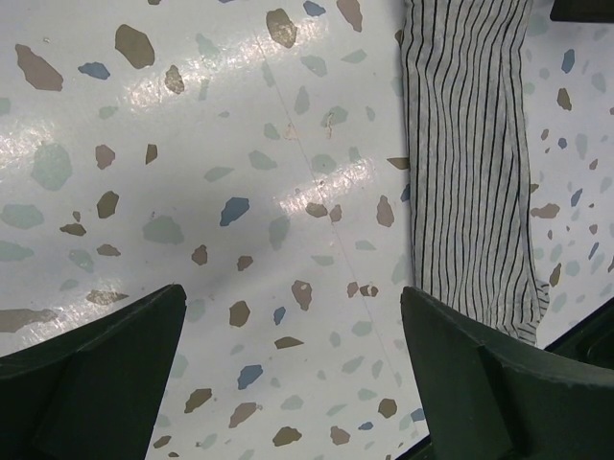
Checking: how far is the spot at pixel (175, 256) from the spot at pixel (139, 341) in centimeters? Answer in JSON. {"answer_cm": 9.3}
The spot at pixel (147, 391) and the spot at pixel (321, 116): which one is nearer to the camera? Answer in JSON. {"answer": "spot at pixel (147, 391)"}
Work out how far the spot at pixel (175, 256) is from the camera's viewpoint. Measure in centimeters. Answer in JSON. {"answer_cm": 19.6}
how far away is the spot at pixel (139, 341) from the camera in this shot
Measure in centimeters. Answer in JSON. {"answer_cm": 10.7}
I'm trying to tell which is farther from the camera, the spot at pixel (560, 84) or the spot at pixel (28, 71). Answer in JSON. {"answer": "spot at pixel (560, 84)"}
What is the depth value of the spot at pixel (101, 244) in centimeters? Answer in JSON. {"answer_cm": 18.2}
